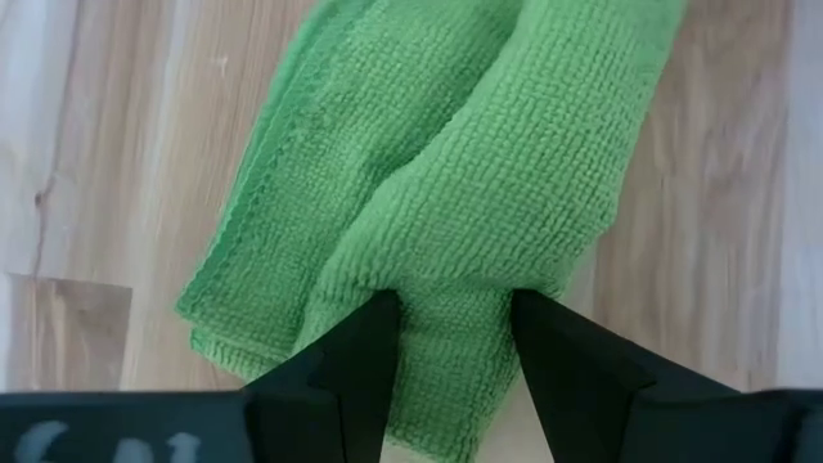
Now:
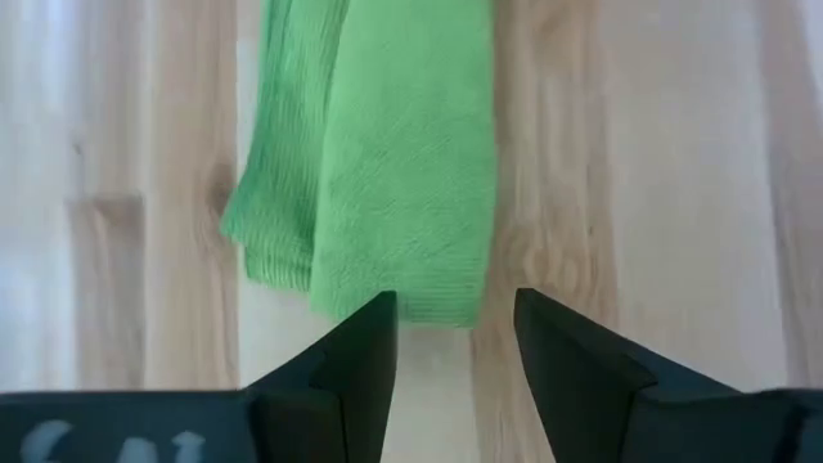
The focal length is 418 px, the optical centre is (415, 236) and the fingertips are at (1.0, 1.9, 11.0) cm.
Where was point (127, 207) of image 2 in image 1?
[103, 295]
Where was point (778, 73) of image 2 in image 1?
out of view
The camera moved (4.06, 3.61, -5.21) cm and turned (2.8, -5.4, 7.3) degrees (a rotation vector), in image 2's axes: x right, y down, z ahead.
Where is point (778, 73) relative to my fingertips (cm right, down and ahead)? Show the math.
Same point in image 1: out of view, so can't triangulate
Estimated depth ≈ 12.0 cm
Right of the camera ≈ 10.6 cm
Down from the camera ≈ -4.7 cm
Offset = (right, down, depth) - fingertips = (10.6, -4.7, 12.0) - (1.0, 1.9, 11.0) = (9.6, -6.6, 1.0) cm
If I closed now, would that point be between the fingertips? no
